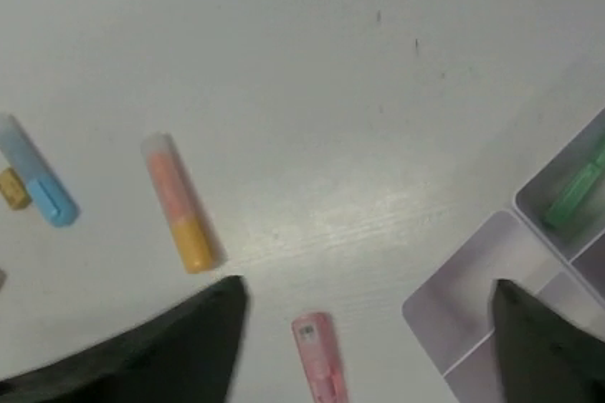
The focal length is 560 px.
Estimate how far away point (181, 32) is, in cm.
45.4
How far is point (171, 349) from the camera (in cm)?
9.8
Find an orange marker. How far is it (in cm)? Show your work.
Location: (172, 192)
Opposite edges: (152, 135), (202, 269)
Size in pixels = √((202 - 152)² + (269 - 135)²) = 143 px
Real size ≈ 12.0 cm
Depth = focal length · real size / size in pixels = 560 · 12.0 / 143 = 47.0 cm
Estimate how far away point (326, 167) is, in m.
0.427
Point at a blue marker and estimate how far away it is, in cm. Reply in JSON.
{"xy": [49, 194], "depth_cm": 48.4}
